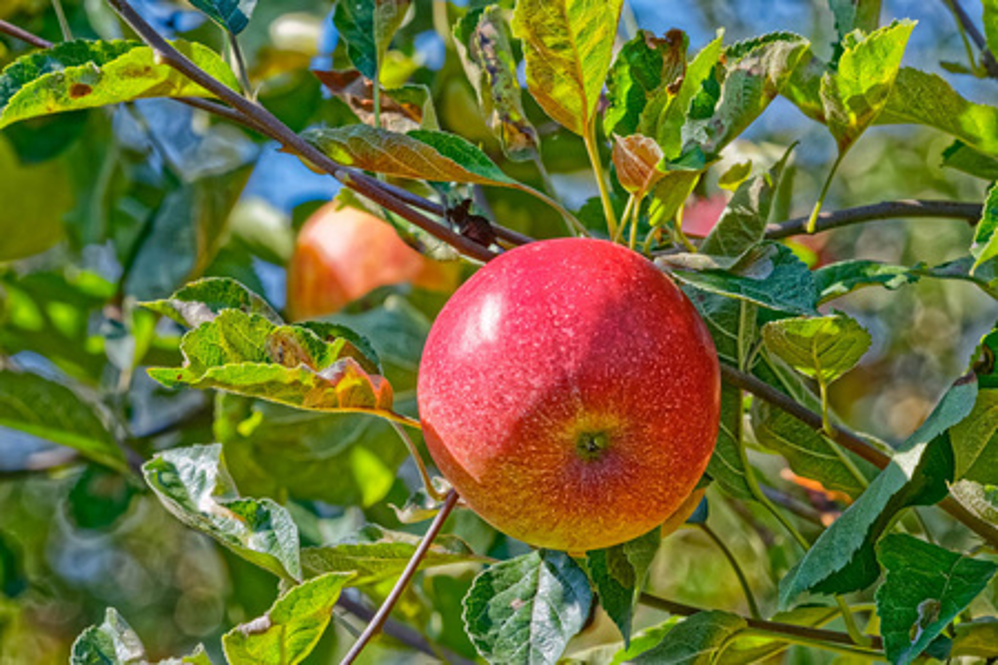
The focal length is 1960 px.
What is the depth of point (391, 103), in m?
0.582
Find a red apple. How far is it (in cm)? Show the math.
Pixel: (571, 395)
Endpoints: (526, 247), (615, 544)
Span in pixels = √((615 − 526)² + (544 − 247)²) = 310 px
Physical span ≈ 7.5 cm
Distance from the camera = focal length × physical span ÷ span in pixels = 1960 × 7.5 ÷ 310 = 47.4 cm
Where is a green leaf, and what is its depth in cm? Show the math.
Pixel: (278, 364)
Endpoints: (151, 369), (391, 386)
Span in pixels = √((391 − 151)² + (386 − 369)²) = 241 px
Physical span ≈ 5.9 cm
Distance from the camera = focal length × physical span ÷ span in pixels = 1960 × 5.9 ÷ 241 = 48.0 cm
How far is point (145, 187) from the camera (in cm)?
84.2
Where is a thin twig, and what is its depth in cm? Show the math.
Pixel: (761, 623)
Endpoints: (639, 599), (881, 646)
Span in pixels = √((881 − 639)² + (646 − 599)²) = 247 px
Physical span ≈ 7.0 cm
Distance from the camera = focal length × physical span ÷ span in pixels = 1960 × 7.0 ÷ 247 = 55.5 cm
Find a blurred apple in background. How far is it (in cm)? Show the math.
Pixel: (353, 262)
Endpoints: (289, 264), (457, 264)
Span in pixels = 457 − 289 = 168 px
Physical span ≈ 6.6 cm
Distance from the camera = focal length × physical span ÷ span in pixels = 1960 × 6.6 ÷ 168 = 77.0 cm
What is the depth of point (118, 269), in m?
0.820
